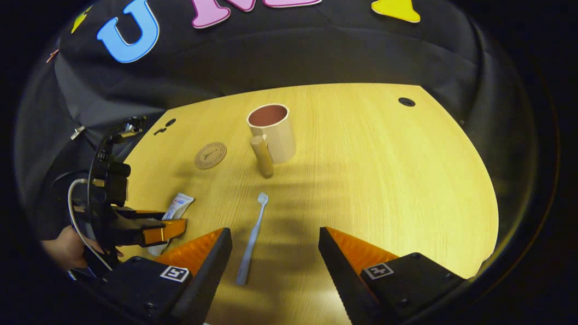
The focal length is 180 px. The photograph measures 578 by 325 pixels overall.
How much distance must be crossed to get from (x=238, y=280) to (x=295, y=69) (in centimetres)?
61.7

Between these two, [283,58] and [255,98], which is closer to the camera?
[283,58]

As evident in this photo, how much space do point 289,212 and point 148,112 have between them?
2.870 ft

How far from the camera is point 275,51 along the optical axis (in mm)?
424

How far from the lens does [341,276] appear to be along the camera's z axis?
0.088m

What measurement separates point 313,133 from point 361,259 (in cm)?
33.2

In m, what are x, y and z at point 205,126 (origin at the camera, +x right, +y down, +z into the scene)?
(-0.267, -0.130, 0.508)

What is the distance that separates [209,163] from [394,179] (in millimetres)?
388

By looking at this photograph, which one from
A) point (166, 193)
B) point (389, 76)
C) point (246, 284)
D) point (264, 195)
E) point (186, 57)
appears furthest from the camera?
point (389, 76)

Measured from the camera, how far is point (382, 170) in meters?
0.287

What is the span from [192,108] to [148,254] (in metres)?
0.648

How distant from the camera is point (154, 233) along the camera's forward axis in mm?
183

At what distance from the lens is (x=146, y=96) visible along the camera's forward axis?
0.543m

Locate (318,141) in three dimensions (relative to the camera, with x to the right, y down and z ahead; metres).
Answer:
(0.064, -0.051, 0.369)

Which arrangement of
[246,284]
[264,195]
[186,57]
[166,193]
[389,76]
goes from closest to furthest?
[246,284] < [264,195] < [166,193] < [186,57] < [389,76]

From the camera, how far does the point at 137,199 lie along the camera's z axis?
1.090 ft

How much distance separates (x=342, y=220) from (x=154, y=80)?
0.797m

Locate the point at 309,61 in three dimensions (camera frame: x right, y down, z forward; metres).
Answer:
(0.071, -0.350, 0.458)

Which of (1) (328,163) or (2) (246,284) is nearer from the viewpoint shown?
(2) (246,284)

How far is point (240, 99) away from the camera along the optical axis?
591mm

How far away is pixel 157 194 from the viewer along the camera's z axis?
1.113 feet

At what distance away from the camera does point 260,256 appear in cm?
22.4

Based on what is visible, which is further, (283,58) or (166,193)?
(283,58)
